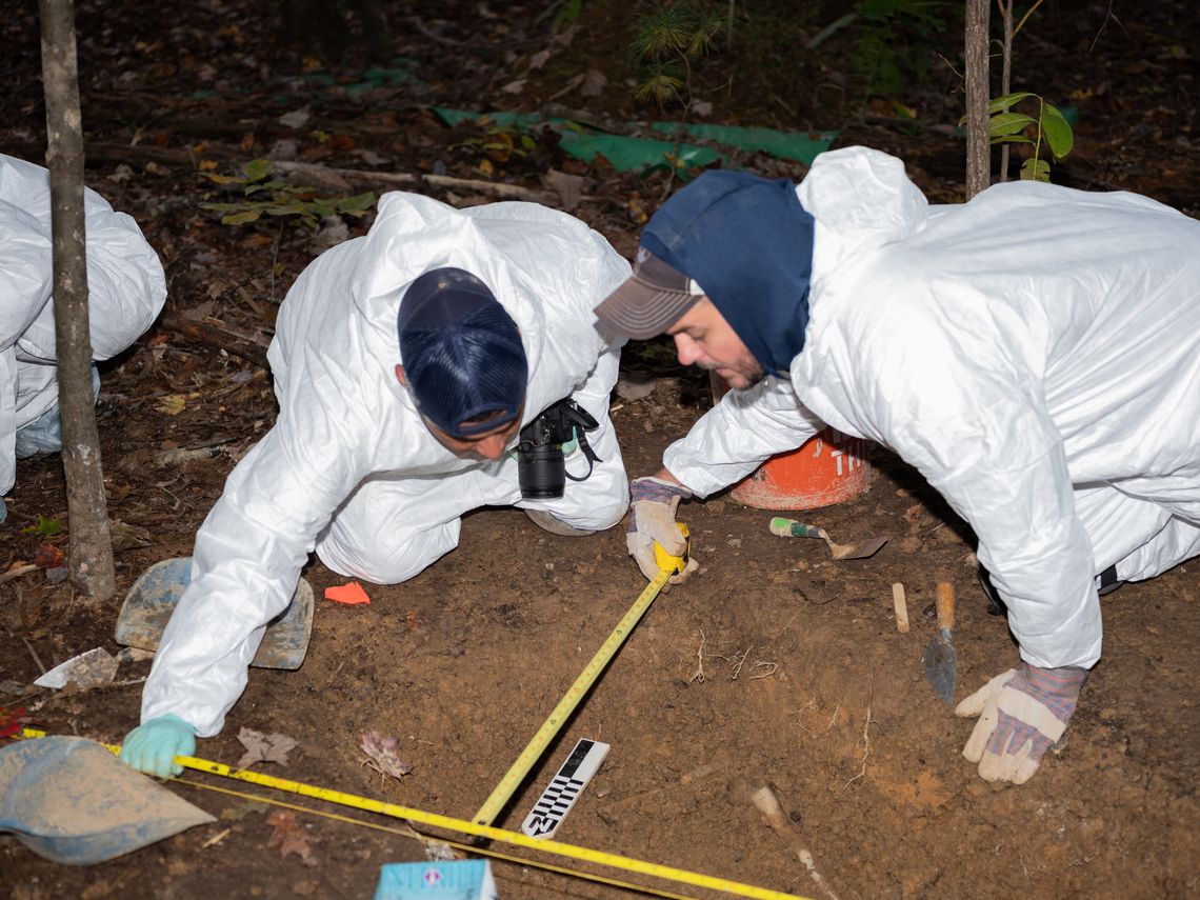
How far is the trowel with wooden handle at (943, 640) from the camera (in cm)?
319.7
